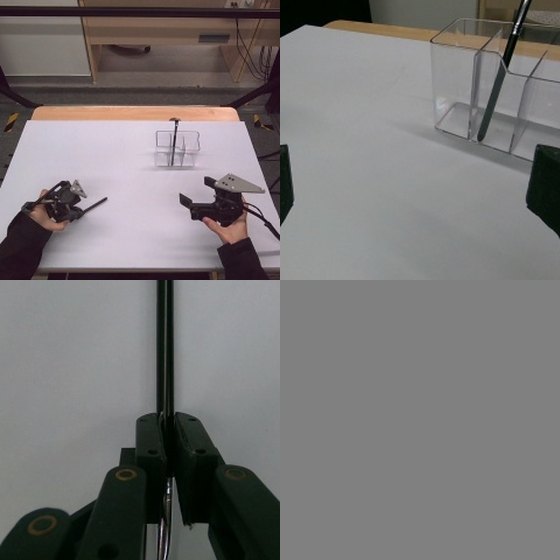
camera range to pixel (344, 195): 24.1 cm
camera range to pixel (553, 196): 9.1 cm
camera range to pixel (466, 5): 141.6 cm
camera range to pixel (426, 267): 19.2 cm
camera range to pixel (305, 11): 136.2 cm
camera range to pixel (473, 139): 28.0 cm
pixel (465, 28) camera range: 26.6 cm
